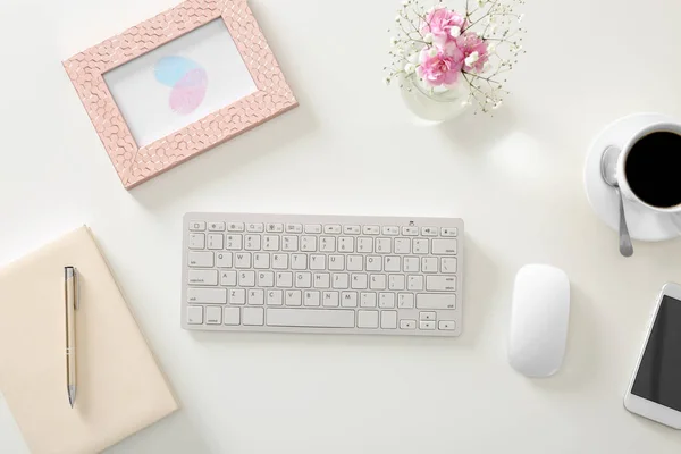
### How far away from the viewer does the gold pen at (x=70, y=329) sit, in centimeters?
Looks like 94.9 centimeters.

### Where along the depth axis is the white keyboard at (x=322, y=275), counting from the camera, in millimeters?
That's 958 millimeters.

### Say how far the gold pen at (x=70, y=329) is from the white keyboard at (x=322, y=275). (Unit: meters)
Around 0.261 meters, point to point.

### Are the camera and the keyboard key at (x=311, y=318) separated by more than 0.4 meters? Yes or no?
yes

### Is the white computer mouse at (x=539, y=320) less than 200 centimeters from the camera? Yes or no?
yes

